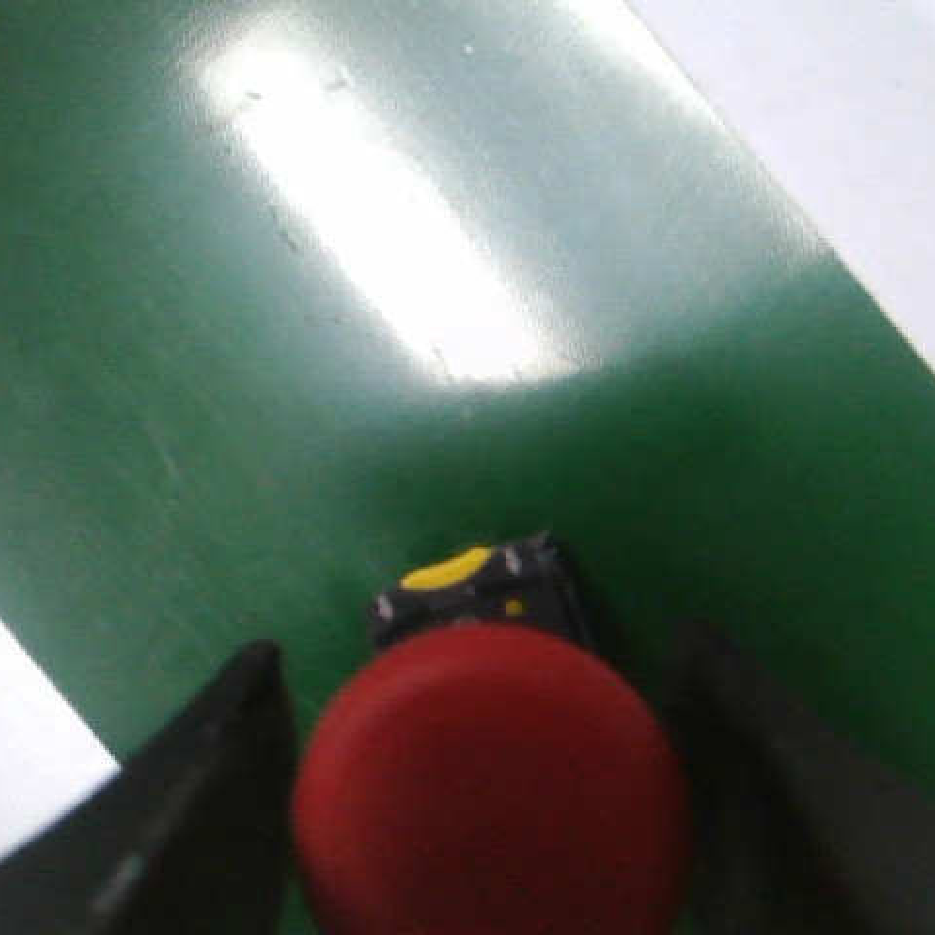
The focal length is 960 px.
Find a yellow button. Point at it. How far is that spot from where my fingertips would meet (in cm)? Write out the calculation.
Where the fingertips would meet: at (493, 708), depth ≈ 11.7 cm
Yellow button: at (456, 569), depth ≈ 15.4 cm
Forward = object depth − fingertip depth = 15.4 − 11.7 = 3.7 cm
Right of the fingertips ≈ -0.5 cm
Down from the fingertips ≈ -1.2 cm
Straight-line distance = √(forward² + right² + down²) = √(3.7² + (-0.5)² + (-1.2)²) = 3.9 cm
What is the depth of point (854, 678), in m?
0.157
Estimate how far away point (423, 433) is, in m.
0.160
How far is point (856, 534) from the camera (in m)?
0.157
